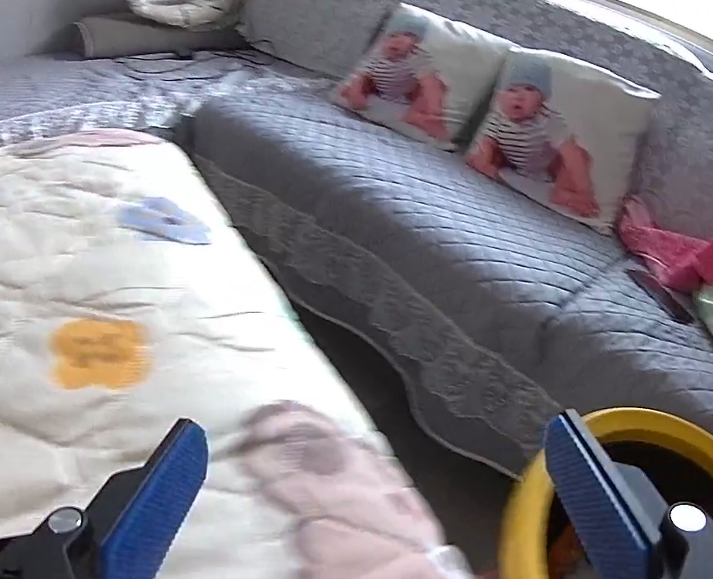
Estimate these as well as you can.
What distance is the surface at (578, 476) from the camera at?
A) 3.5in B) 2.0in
A
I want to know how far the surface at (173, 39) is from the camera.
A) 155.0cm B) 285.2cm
A
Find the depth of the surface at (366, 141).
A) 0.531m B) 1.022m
B
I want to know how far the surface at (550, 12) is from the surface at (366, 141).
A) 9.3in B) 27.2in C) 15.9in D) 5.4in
B
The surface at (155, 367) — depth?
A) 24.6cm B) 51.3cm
A
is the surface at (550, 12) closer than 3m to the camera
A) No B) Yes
B
